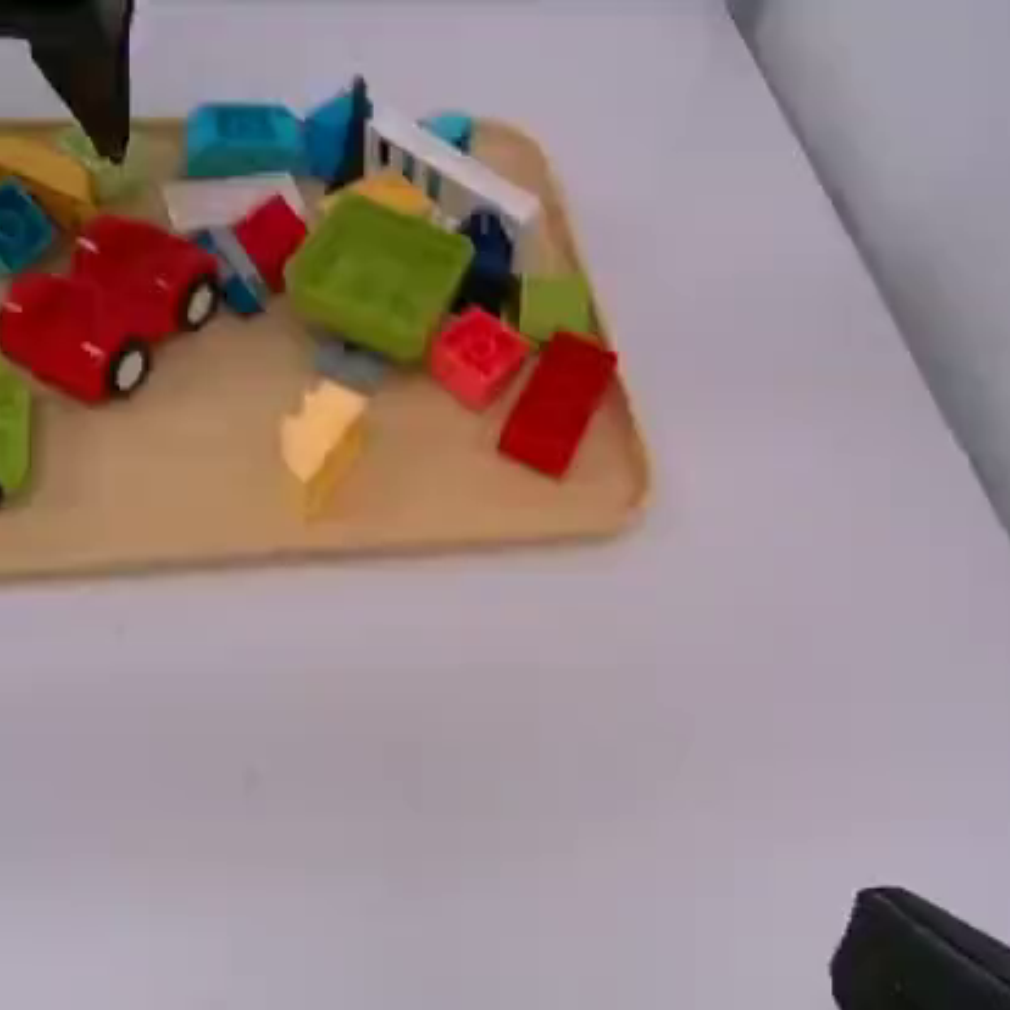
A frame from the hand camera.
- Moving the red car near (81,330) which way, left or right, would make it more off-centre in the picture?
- left
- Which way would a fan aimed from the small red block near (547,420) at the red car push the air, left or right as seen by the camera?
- left
